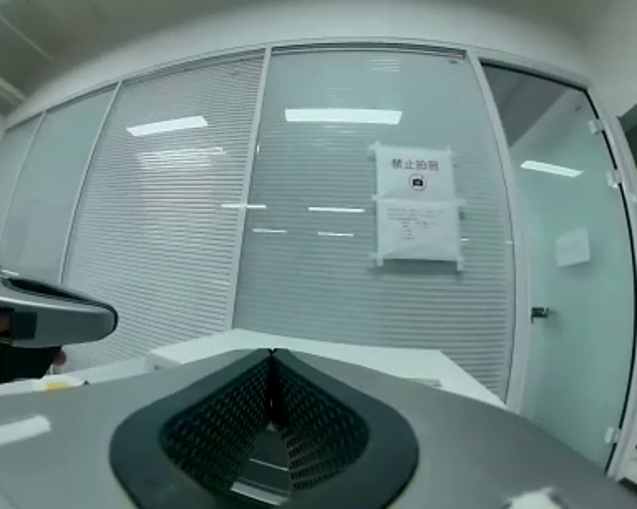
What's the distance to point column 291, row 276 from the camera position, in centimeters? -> 91.0 cm.
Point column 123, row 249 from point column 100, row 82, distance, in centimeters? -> 143.2 cm.
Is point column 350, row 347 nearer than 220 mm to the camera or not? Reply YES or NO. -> NO.
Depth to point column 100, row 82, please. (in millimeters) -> 1140 mm.
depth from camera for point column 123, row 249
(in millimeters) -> 952 mm.
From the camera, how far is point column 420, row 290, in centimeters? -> 88.0 cm.
